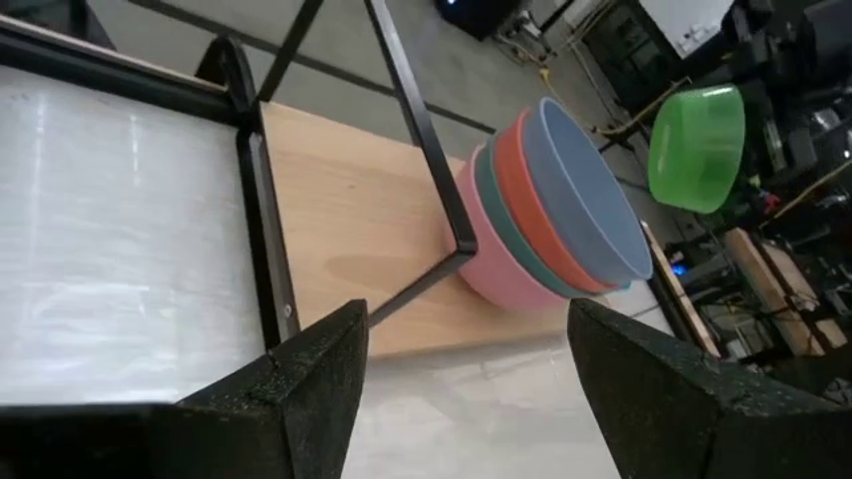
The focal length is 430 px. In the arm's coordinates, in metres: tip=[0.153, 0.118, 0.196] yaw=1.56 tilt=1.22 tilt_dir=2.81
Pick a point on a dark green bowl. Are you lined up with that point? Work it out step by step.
Dark green bowl: pixel (510, 234)
Going straight down, the gripper lands at: (200, 476)
Error right in the picture ≈ 0.106 m
Error up in the picture ≈ 0.137 m
Picture right, in the arm's axes = (cos(yaw), sin(yaw)) = (cos(1.56), sin(1.56)) = (0.011, 1.000)
Picture up, in the arm's axes = (-sin(yaw), cos(yaw)) = (-1.000, 0.011)
Move = error right * picture right + error up * picture up = 0.106 * (0.011, 1.000) + 0.137 * (-1.000, 0.011) = (-0.136, 0.108) m
Goal = tip + move = (0.153, 0.118) + (-0.136, 0.108) = (0.017, 0.226) m
Distance to move = sqrt((-0.136)^2 + 0.108^2) = 0.174 m
Lined up (within 0.02 m)? 0.174 >= 0.02, so no
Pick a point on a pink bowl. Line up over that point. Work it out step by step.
Pink bowl: pixel (493, 272)
Going straight down, the gripper lands at: (200, 476)
Error right in the picture ≈ 0.122 m
Error up in the picture ≈ 0.133 m
Picture right, in the arm's axes = (cos(yaw), sin(yaw)) = (cos(1.56), sin(1.56)) = (0.011, 1.000)
Picture up, in the arm's axes = (-sin(yaw), cos(yaw)) = (-1.000, 0.011)
Move = error right * picture right + error up * picture up = 0.122 * (0.011, 1.000) + 0.133 * (-1.000, 0.011) = (-0.132, 0.123) m
Goal = tip + move = (0.153, 0.118) + (-0.132, 0.123) = (0.021, 0.241) m
Distance to move = sqrt((-0.132)^2 + 0.123^2) = 0.180 m
Lined up to begin with (within 0.02 m)? 0.180 >= 0.02, so no
